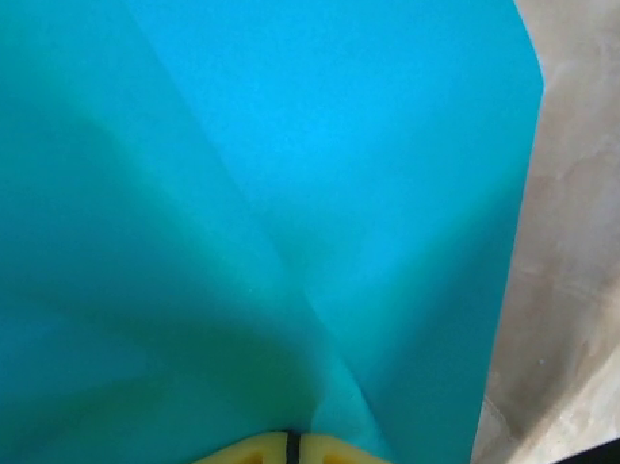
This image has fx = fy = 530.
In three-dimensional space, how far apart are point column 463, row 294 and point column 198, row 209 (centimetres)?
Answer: Somewhere around 6.4cm.
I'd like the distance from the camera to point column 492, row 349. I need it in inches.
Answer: Its depth is about 5.0in.
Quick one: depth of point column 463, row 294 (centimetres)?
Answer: It's about 11.1cm away.
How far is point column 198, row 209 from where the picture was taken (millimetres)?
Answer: Roughly 70mm.
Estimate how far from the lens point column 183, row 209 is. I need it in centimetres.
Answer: The camera is 6.9cm from point column 183, row 209.
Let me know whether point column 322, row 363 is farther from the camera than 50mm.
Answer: Yes.
